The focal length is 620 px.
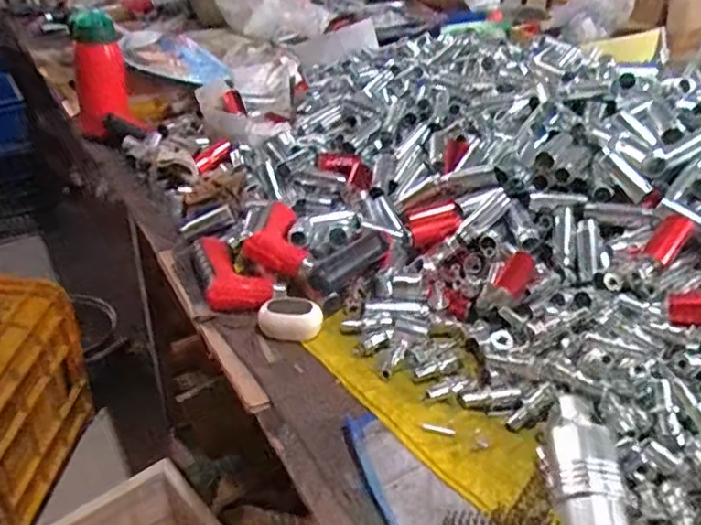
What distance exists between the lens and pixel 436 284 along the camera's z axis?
677mm

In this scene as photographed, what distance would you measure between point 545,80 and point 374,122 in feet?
0.809

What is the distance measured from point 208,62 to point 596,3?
3.174 feet

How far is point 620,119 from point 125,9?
5.167 feet

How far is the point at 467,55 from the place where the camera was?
1.038m

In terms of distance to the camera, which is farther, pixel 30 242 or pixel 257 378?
pixel 30 242

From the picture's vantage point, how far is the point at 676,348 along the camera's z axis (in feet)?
1.738

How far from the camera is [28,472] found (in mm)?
1001

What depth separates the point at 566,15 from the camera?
1454mm

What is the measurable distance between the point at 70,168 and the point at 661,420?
6.141ft

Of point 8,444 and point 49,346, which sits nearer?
point 8,444

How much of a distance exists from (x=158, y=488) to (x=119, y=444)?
1.494ft

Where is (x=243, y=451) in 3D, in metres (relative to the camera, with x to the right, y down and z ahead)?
(-0.192, 0.340, 1.110)

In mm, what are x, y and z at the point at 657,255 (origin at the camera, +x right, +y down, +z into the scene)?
(300, -7, 604)

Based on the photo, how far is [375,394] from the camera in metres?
0.570

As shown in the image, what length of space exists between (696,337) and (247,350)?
1.330ft

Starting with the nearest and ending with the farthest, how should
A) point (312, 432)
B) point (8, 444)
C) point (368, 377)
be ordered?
1. point (312, 432)
2. point (368, 377)
3. point (8, 444)

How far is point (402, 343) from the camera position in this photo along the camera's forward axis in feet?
2.014

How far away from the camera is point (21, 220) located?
5.858 feet

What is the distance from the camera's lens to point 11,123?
1737 mm

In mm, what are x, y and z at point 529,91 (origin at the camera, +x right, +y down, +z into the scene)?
(242, -231, 834)

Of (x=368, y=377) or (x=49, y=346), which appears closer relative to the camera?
(x=368, y=377)

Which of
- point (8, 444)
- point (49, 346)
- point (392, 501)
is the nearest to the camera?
point (392, 501)
